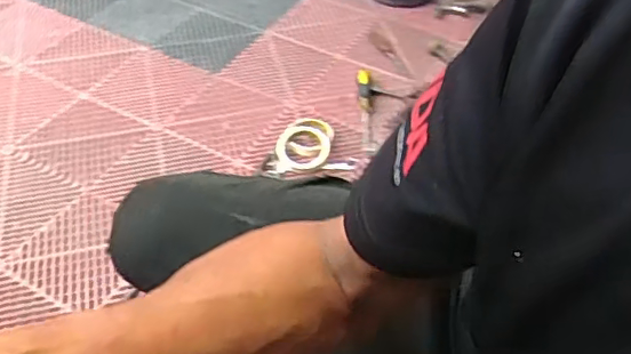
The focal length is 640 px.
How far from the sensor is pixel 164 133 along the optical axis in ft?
4.201

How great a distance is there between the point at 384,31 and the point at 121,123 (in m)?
0.641

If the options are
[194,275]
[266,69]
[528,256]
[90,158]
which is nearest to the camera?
[528,256]

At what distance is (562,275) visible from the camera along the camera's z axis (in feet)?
0.924

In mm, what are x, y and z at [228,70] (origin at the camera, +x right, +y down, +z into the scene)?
(-196, -239, 1428)

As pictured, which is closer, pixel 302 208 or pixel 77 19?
pixel 302 208

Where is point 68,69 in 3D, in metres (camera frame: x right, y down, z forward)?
(-0.553, -0.241, 1.425)

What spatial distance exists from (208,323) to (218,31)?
4.145ft

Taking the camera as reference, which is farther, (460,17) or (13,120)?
(460,17)

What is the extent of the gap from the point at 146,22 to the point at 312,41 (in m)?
0.407

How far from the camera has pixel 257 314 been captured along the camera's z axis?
1.237ft

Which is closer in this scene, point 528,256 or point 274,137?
point 528,256

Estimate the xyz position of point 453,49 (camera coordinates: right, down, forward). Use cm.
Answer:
(31.8, -29.4, 147.2)

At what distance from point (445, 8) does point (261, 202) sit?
120.3cm

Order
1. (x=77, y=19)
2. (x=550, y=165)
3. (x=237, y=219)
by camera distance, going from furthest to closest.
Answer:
(x=77, y=19) > (x=237, y=219) > (x=550, y=165)

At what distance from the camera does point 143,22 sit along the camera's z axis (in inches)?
60.63

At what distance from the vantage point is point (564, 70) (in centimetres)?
25.3

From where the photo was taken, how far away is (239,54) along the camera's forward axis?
148.4 centimetres

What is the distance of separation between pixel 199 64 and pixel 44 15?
45.5cm

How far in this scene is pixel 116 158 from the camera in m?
1.217

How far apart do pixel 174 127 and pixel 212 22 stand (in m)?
0.381

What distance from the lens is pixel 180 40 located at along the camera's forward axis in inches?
59.02

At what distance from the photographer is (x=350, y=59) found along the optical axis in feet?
4.794
